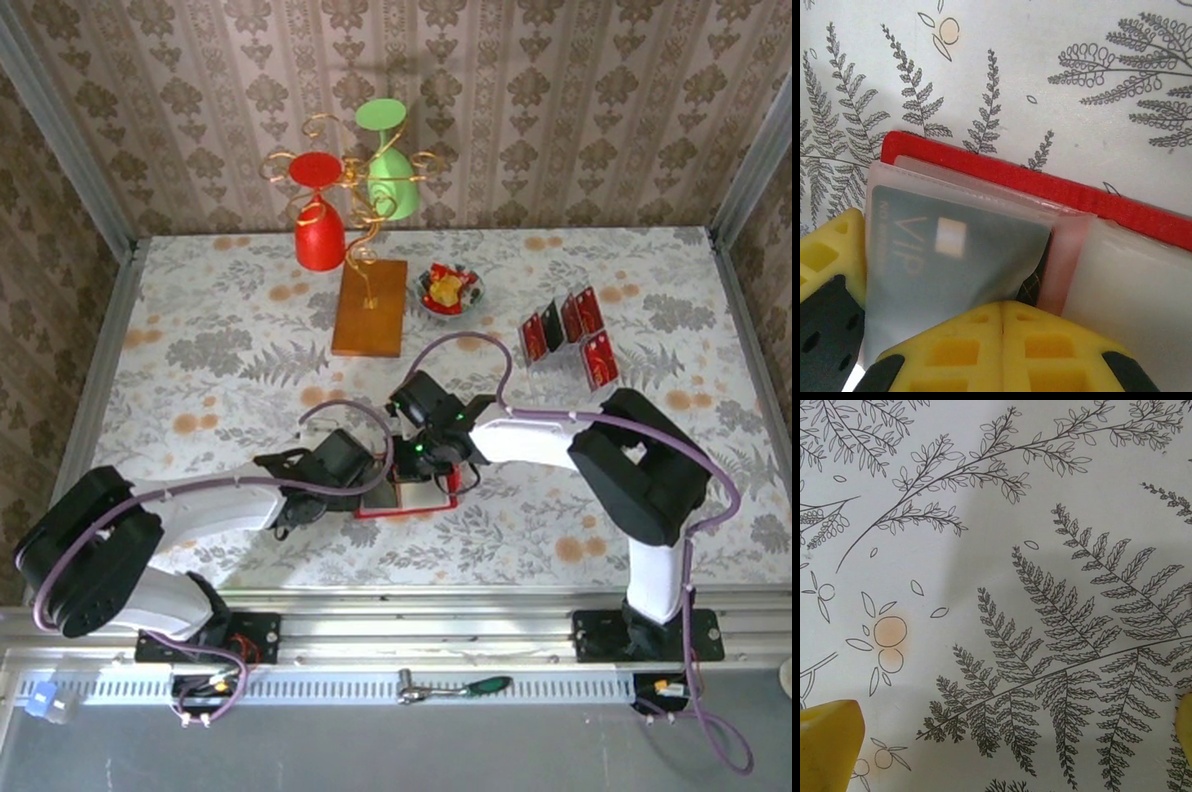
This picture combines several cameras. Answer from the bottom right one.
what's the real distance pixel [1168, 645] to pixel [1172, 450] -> 6.2 cm
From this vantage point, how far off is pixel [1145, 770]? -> 9.2 cm
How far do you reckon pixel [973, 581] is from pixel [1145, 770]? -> 8.0 cm
